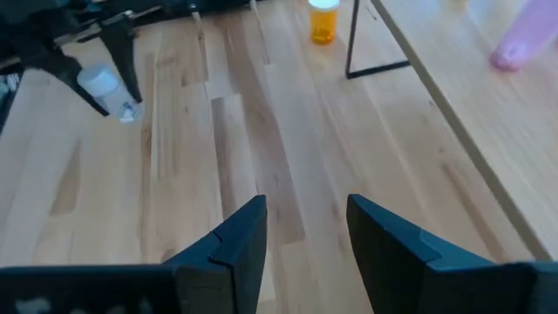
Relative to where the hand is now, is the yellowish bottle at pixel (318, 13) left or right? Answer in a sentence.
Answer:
Measured against the claw, the yellowish bottle at pixel (318, 13) lies right.
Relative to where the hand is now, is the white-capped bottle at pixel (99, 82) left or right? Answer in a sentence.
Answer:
Measured against the claw, the white-capped bottle at pixel (99, 82) lies left.
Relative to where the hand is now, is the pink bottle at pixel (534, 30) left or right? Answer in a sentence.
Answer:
Measured against the claw, the pink bottle at pixel (534, 30) lies right.
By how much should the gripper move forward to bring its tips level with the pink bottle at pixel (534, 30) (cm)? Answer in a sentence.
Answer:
Along where the gripper points, the separation between its tips and the pink bottle at pixel (534, 30) is 11.4 cm.
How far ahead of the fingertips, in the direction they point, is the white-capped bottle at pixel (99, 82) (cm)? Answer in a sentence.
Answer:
Along the tool axis, the white-capped bottle at pixel (99, 82) sits beyond the tool tip by 18.3 cm.
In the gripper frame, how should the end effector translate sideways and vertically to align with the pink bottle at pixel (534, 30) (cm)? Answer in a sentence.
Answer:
The in-plane displacement from the gripper axis to the pink bottle at pixel (534, 30) amounts to 15.8 cm right and 6.9 cm up.
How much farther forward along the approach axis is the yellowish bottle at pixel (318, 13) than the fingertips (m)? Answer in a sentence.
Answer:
The fingertips would draw level with the yellowish bottle at pixel (318, 13) after a forward move of 0.372 m.
